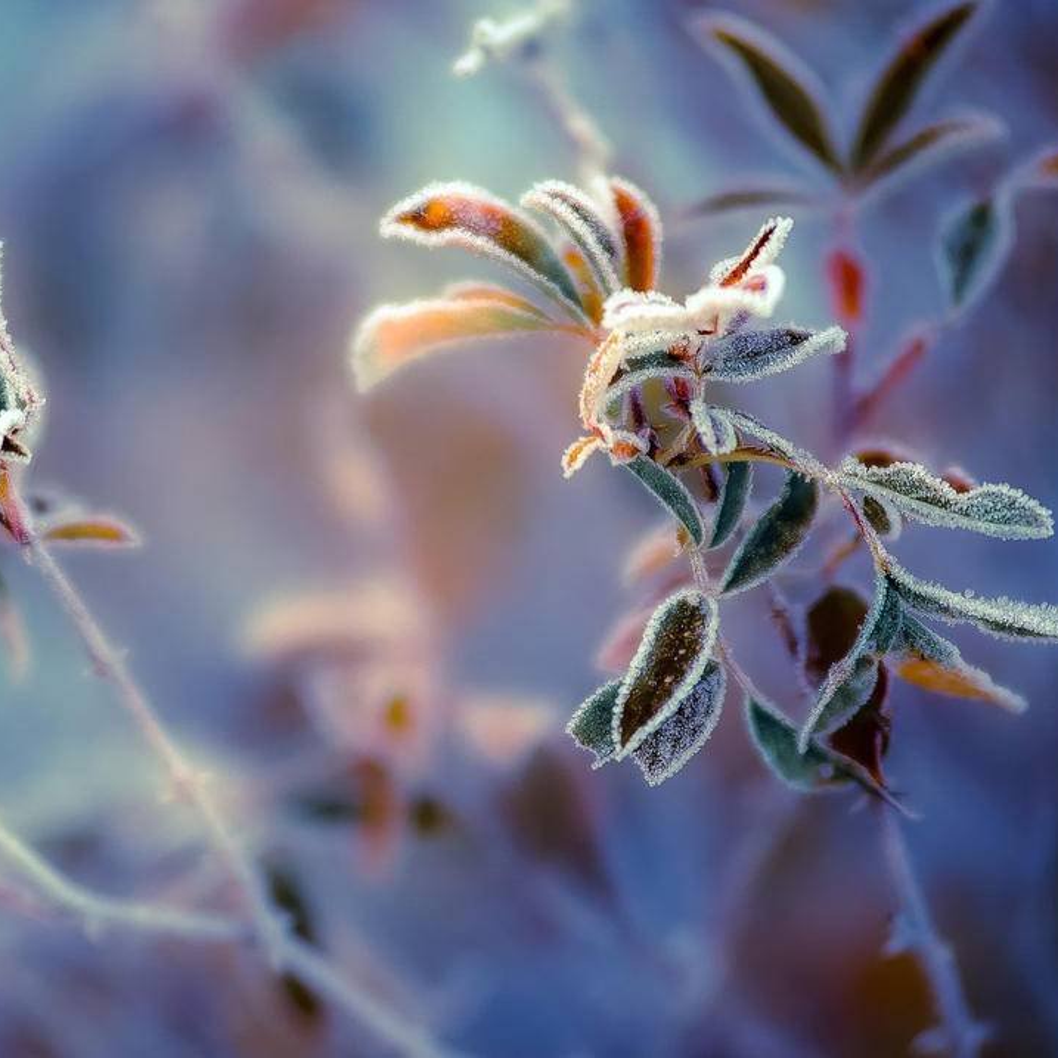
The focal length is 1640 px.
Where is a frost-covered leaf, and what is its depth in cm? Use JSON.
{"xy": [1011, 614], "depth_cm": 14.6}
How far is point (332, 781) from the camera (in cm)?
25.3
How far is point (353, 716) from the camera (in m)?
0.253
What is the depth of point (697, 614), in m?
0.152
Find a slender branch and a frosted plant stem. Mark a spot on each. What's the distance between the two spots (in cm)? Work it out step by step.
Slender branch: pixel (928, 946), depth ≈ 17.8 cm
Frosted plant stem: pixel (163, 748), depth ≈ 17.2 cm
Gap in the image plane ≈ 8.5 cm
Depth gap = 17.8 − 17.2 = 0.6 cm
Straight-line distance = √(gap in the image plane² + depth gap²) = √(8.5² + 0.6²) = 8.5 cm
